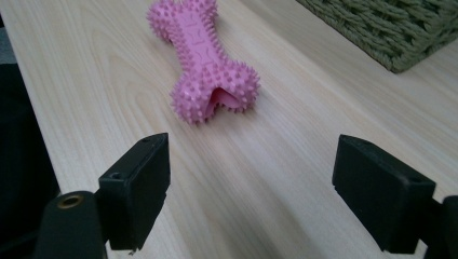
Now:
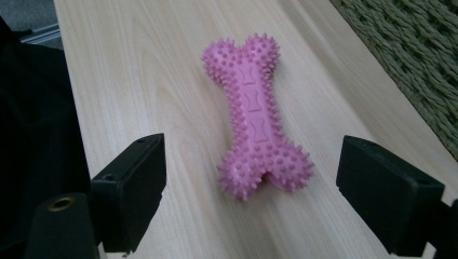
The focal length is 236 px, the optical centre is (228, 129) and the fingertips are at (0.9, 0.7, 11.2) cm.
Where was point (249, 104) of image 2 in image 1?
[193, 39]
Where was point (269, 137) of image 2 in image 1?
[214, 59]
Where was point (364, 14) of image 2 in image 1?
out of view
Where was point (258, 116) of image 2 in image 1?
[202, 45]
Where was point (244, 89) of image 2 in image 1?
[187, 29]
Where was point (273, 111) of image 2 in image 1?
[216, 43]
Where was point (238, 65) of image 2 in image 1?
[179, 14]
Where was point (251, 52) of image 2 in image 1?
[190, 3]
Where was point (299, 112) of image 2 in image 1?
[244, 53]
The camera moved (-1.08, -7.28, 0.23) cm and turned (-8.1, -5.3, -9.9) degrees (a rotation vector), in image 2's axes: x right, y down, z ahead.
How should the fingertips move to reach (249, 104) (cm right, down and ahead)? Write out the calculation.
Same point in image 1: (193, 39)
Lens distortion: small
With the camera's turn undone = (193, 39) rotated by (8.1, 5.3, 9.9) degrees = (233, -4)
Disparity in y = -4 − 104 = -108 px
Pixels from centre = -4 − 129 = -133 px
Depth = (focal length × move down − pixels from centre × move ahead) ÷ disparity = (236 × (-7.28) − (-133) × 0.23) ÷ (-108) = (-1718.08 − (-30.59)) ÷ (-108) = -1687.49 ÷ (-108) = 15.6 cm
Right of the camera = (x − centre x) × depth ÷ focal length = (249 − 228) × 15.6 ÷ 236 = 1.4 cm
Down from the camera = (y − centre y) × depth ÷ focal length = (104 − 129) × 15.6 ÷ 236 = -1.7 cm
From the fingertips = (right, down, depth) − fingertips = (1.4, -1.7, 15.6) − (0.9, 0.7, 11.2) = (0.5, -2.4, 4.4) cm
Between the fingers? no
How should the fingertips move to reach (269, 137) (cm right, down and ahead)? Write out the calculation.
Same point in image 1: (214, 59)
Lens distortion: small
With the camera's turn undone = (214, 59) rotated by (8.1, 5.3, 9.9) degrees = (252, 21)
Disparity in y = 21 − 137 = -116 px
Pixels from centre = 21 − 129 = -108 px
Depth = (focal length × move down − pixels from centre × move ahead) ÷ disparity = (236 × (-7.28) − (-108) × 0.23) ÷ (-116) = (-1718.08 − (-24.84)) ÷ (-116) = -1693.24 ÷ (-116) = 14.6 cm
Right of the camera = (x − centre x) × depth ÷ focal length = (269 − 228) × 14.6 ÷ 236 = 2.5 cm
Down from the camera = (y − centre y) × depth ÷ focal length = (137 − 129) × 14.6 ÷ 236 = 0.5 cm
From the fingertips = (right, down, depth) − fingertips = (2.5, 0.5, 14.6) − (0.9, 0.7, 11.2) = (1.6, -0.2, 3.4) cm
Between the fingers? no
